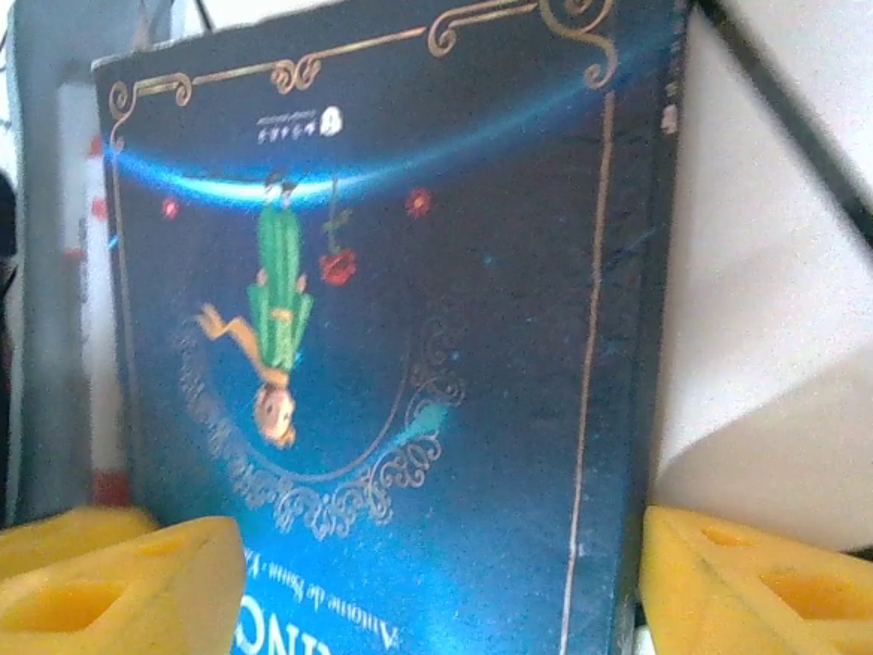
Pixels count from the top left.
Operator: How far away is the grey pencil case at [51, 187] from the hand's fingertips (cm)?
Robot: Straight-line range from the fingertips to the grey pencil case at [51, 187]: 20.8 centimetres.
